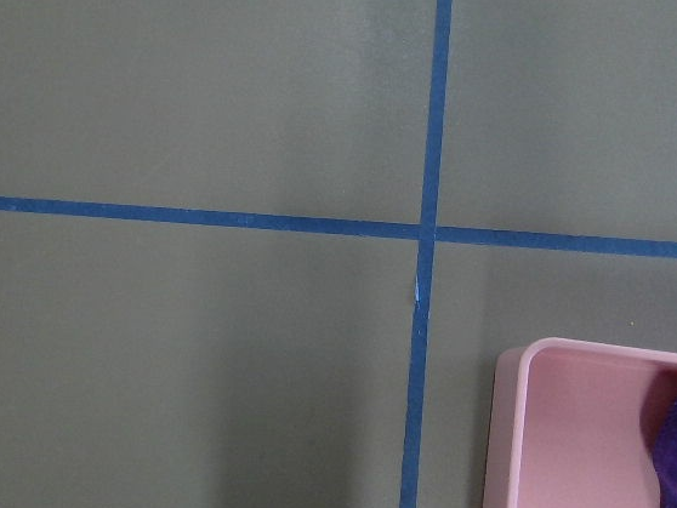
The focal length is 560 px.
From the camera, how far is the point at [144, 481], in cm?
36.2
What's farther from the viewpoint: the point at [515, 411] or the point at [644, 309]?
point at [644, 309]
How far off is the point at [170, 389] from whoever took this picture, in cm?
36.8
Distance of the point at [644, 309] relative to the point at [144, 481], in cm?
33.4
Give me the depth of the point at [72, 203]. I need it in cm.
39.0
does the point at [294, 27] exceed 20 cm in distance from the camera
Answer yes or no.
Yes.
What distance is the point at [648, 370] from the camera at, in cm?
34.2
